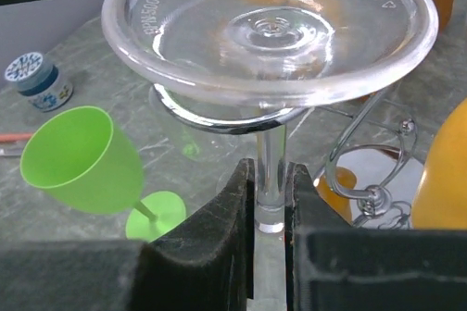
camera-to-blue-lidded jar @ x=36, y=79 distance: 586 millimeters
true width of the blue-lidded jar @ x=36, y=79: 61 millimeters
